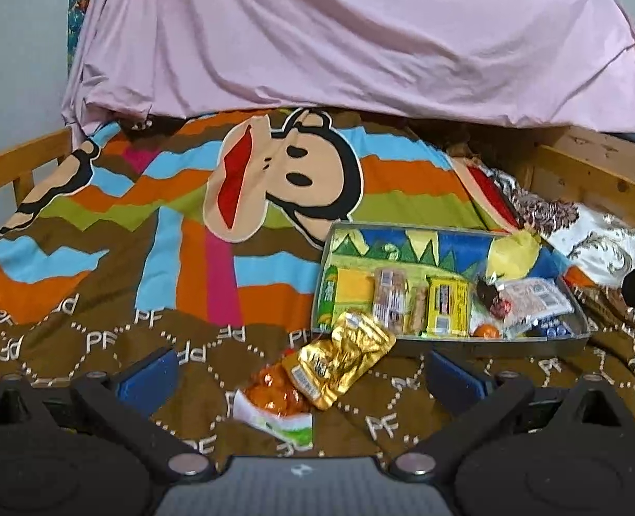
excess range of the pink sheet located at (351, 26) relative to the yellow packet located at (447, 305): 32.0 cm.
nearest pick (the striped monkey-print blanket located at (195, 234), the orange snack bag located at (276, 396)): The orange snack bag.
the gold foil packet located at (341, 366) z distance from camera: 37.5 cm.
